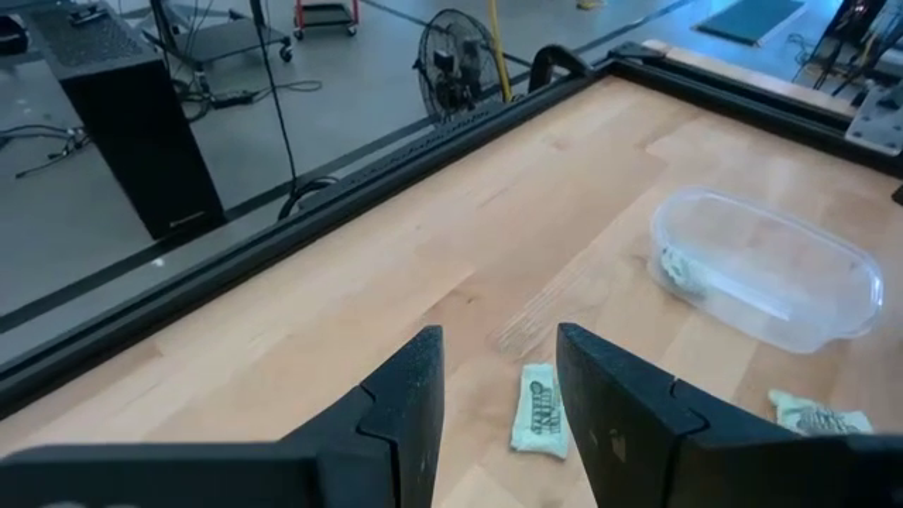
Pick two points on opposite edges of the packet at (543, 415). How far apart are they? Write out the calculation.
True span ≈ 5.6 cm
Edges: (537, 452), (552, 365)
Span in the image = √((552 - 537)² + (452 - 365)²) = 88 px
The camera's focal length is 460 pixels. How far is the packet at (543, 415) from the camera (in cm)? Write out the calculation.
Depth = focal length · true span / span in the image = 460 · 5.6 / 88 = 29.3 cm
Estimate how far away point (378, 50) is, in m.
2.78
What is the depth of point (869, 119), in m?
0.52
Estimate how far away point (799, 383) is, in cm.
29.7
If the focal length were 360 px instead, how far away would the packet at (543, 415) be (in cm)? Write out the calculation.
Depth = focal length · true span / span in the image = 360 · 5.6 / 88 = 22.9 cm
